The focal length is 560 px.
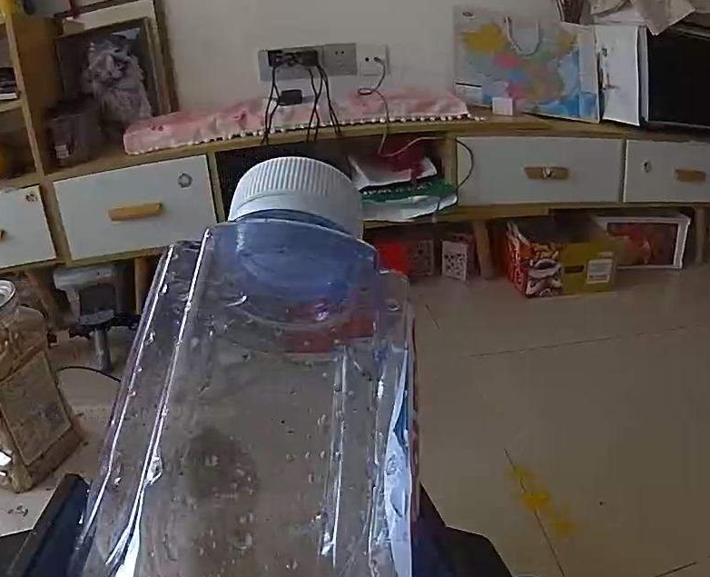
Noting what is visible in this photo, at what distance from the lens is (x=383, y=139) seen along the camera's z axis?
1211mm

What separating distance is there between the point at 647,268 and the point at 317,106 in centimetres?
102.4

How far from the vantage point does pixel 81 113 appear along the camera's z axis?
3.915 ft

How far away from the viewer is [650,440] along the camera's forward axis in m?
0.848

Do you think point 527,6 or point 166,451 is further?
point 527,6

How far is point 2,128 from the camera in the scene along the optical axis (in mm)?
1241

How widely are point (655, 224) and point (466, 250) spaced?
23.29 inches

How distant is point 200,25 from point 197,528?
4.828ft

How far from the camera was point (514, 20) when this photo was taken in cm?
138.8

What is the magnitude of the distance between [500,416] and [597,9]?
1144mm

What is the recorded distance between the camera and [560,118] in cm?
138.8

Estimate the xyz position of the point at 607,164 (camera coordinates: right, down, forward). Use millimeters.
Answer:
(662, -326, 1322)

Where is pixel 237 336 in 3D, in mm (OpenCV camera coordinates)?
(-23, 9, 109)

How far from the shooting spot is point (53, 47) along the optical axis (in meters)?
1.206

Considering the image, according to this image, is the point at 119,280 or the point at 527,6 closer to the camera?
the point at 119,280

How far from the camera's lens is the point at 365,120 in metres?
1.220

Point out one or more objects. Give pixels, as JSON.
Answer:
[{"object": "empty crushed clear plastic bottle", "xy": [243, 524]}]

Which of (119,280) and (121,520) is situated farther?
(119,280)
